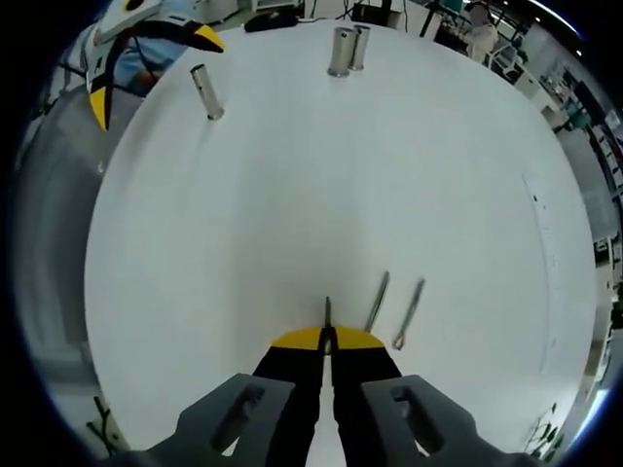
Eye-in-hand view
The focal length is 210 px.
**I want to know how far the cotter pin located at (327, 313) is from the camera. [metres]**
Looks like 0.122 m.

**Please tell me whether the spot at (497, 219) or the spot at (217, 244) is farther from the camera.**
The spot at (497, 219) is farther.

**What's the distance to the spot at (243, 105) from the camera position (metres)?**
Around 0.167 m.

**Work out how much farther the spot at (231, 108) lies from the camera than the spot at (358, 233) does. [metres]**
By about 0.027 m.

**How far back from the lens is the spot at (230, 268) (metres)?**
I'd estimate 0.127 m.

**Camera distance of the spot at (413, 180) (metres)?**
Around 0.154 m.

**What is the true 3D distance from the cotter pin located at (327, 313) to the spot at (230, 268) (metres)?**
The distance is about 0.070 m.

